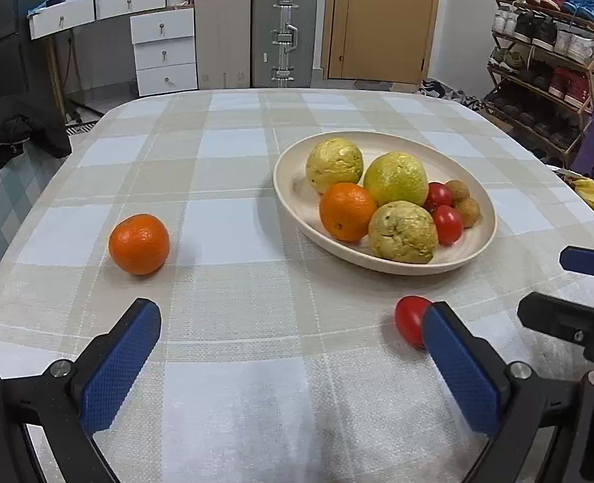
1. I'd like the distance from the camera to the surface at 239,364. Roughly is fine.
Close to 7 in.
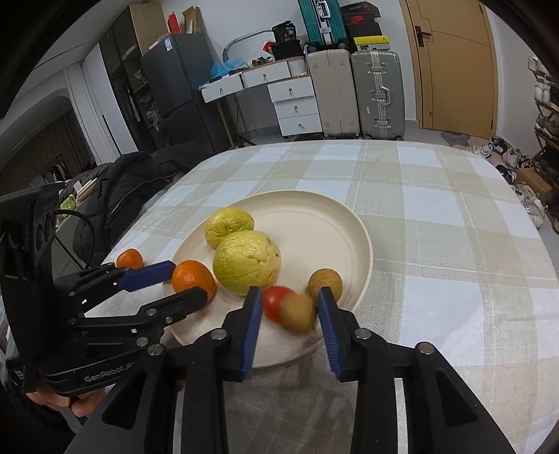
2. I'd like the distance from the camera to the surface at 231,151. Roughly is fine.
Close to 21 in.
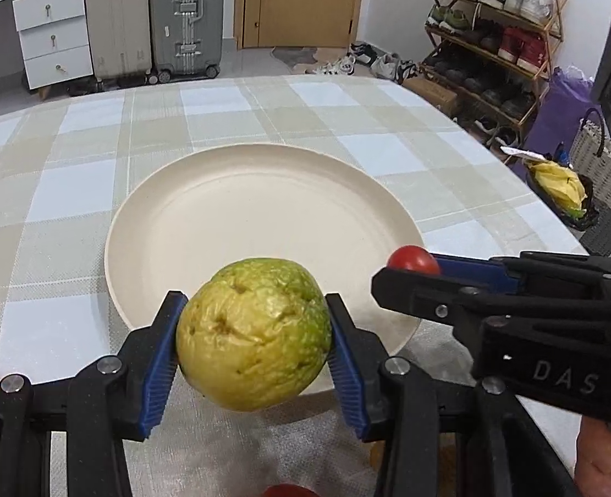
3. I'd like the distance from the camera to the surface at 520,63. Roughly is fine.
Close to 46 in.
